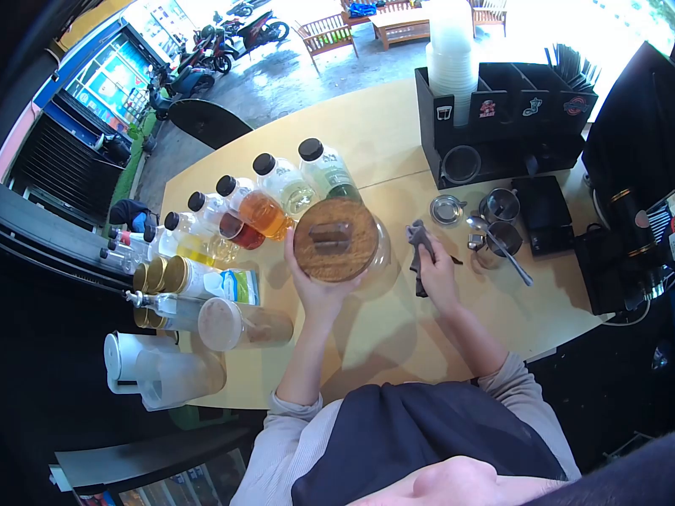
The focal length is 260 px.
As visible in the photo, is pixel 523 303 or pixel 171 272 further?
pixel 171 272

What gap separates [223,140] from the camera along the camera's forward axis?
3.145 feet

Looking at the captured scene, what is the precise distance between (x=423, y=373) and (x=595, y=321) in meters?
0.443

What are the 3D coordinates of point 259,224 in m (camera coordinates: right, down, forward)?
(-0.184, -0.068, 0.592)

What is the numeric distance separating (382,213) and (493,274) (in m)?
0.285

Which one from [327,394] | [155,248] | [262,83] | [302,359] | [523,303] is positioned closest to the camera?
[302,359]

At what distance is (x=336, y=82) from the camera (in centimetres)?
267.7

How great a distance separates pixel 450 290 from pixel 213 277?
517 mm

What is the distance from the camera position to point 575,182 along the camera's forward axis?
43.7cm

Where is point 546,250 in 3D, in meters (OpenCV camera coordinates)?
(0.462, -0.011, 0.437)

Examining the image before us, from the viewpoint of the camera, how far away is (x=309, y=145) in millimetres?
403

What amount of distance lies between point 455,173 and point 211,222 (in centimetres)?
57.8

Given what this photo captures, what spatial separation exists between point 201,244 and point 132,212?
2199 mm

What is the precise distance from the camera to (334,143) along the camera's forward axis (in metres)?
0.685

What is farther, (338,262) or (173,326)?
(173,326)

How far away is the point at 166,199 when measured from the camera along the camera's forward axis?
88.7 centimetres

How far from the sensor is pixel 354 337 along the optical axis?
1.693 feet

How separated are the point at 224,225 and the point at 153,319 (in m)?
0.300

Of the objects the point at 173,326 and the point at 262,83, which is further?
the point at 262,83

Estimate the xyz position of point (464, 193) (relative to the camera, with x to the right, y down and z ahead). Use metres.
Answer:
(0.285, -0.139, 0.528)

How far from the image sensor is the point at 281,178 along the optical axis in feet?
1.763

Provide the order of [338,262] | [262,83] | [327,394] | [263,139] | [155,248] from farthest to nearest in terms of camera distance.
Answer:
[262,83] → [263,139] → [155,248] → [327,394] → [338,262]

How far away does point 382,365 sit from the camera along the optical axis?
19.12 inches
